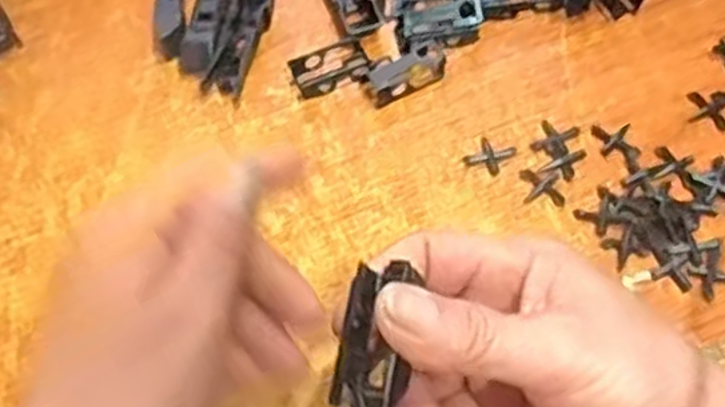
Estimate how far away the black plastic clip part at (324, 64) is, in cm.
43.6
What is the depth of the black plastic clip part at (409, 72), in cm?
42.7
